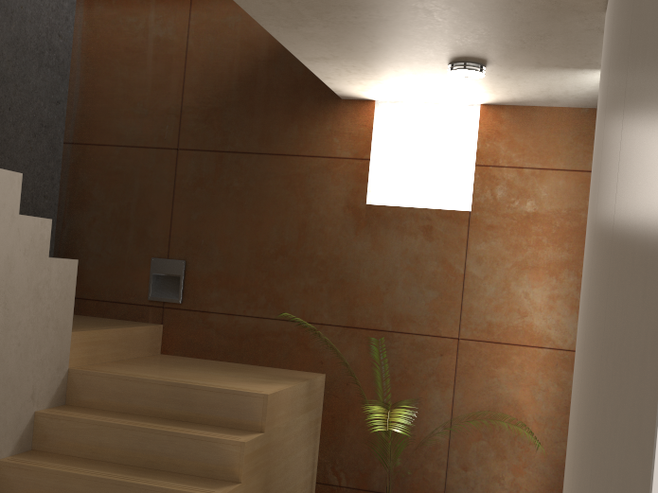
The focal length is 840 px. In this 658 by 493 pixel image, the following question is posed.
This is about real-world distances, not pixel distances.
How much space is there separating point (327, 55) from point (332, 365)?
1810 mm

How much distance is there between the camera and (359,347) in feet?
15.7

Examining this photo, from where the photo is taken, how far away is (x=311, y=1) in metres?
3.19

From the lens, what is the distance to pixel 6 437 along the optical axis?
3.72m

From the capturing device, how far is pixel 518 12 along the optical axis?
3.10 metres

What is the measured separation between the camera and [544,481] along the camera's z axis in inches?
177

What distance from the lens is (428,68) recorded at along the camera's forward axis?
13.2 ft

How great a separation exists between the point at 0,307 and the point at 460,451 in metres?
2.52

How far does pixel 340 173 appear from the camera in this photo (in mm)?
4883

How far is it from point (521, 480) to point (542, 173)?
168 centimetres

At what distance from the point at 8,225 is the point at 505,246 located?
2.54 meters

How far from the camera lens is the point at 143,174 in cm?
522

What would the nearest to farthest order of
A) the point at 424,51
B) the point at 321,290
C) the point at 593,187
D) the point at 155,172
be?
the point at 593,187, the point at 424,51, the point at 321,290, the point at 155,172

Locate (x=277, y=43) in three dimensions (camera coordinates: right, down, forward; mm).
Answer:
(-302, -1207, 5028)

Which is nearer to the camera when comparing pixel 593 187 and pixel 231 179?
pixel 593 187

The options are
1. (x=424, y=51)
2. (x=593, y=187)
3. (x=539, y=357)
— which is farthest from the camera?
(x=539, y=357)

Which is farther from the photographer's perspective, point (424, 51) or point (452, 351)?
point (452, 351)

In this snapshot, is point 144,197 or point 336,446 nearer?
point 336,446

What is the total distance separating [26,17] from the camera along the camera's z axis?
494 centimetres

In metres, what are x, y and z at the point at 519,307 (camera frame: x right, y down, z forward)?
(1.04, 0.33, 4.58)

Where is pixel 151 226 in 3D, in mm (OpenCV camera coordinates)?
(-1088, -121, 5183)

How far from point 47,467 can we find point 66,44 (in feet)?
9.33

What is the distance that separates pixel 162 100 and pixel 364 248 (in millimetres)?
1577
